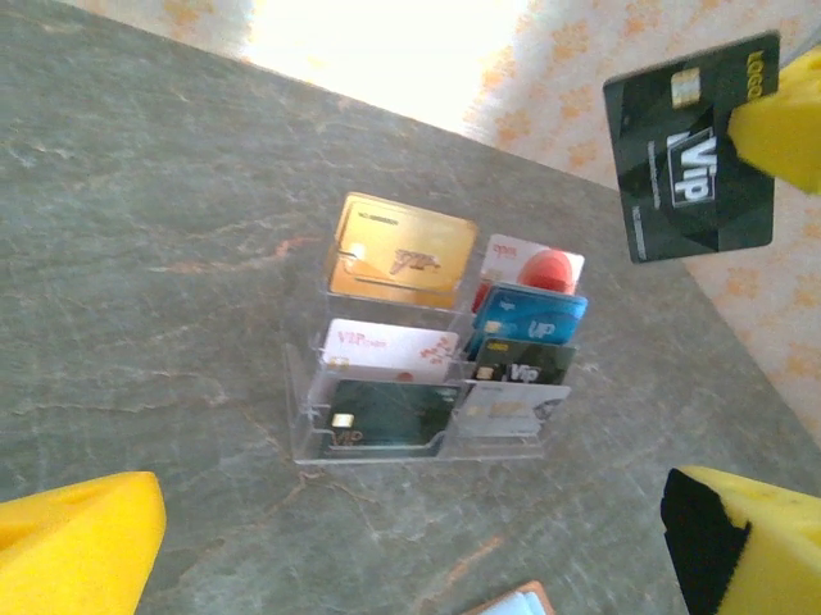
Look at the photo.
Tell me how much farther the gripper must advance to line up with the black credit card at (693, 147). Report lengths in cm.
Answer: 12.8 cm
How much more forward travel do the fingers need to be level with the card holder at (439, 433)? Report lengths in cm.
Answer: 19.2 cm
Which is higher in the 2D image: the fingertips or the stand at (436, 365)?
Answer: the stand at (436, 365)
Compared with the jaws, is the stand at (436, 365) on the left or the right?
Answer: right
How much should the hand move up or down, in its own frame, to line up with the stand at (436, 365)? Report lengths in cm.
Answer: down 10.0 cm
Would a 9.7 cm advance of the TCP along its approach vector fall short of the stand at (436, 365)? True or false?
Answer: true
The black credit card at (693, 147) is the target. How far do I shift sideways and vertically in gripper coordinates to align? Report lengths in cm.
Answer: right 10.5 cm; up 4.5 cm
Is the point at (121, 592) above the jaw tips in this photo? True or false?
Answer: false
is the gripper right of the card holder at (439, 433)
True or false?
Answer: false
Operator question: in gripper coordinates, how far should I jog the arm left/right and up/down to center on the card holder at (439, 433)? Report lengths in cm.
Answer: right 1.9 cm; down 14.5 cm
